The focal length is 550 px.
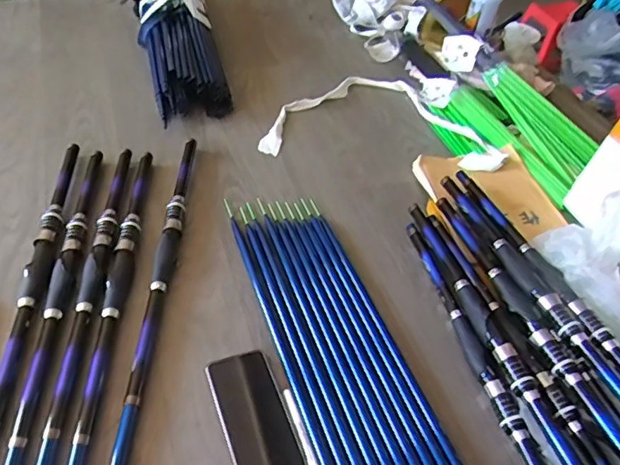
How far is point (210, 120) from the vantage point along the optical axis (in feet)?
3.441

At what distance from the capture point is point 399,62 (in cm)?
131.8

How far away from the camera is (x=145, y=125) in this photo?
3.271ft

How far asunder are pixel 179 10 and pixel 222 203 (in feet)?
1.818

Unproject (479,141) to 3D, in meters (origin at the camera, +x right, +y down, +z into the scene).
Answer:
(0.324, -0.173, 1.065)

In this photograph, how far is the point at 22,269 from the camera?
2.424 feet

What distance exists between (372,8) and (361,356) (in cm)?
103.2

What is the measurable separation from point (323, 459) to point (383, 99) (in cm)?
79.9

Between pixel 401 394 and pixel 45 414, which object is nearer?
pixel 45 414

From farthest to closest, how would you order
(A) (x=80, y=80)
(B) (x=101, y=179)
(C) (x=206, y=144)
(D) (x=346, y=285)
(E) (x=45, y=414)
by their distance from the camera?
(A) (x=80, y=80) > (C) (x=206, y=144) > (B) (x=101, y=179) > (D) (x=346, y=285) > (E) (x=45, y=414)

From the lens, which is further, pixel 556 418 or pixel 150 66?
pixel 150 66

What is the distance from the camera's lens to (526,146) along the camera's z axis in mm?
1058

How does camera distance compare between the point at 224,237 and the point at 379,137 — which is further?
the point at 379,137

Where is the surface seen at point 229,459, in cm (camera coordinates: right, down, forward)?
(-8.9, 24.9, 59.3)

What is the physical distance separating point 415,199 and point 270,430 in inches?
18.80

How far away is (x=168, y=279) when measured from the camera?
0.755m

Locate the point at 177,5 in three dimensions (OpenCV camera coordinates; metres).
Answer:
(-0.288, -0.494, 1.198)

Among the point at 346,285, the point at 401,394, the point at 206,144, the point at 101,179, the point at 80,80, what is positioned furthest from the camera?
the point at 80,80

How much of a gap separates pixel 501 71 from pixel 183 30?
67.5 cm

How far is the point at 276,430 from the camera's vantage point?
61.8cm

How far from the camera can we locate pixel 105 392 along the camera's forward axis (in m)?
0.629

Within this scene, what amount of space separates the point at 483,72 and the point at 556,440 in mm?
817

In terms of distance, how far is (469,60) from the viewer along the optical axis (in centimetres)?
120.6
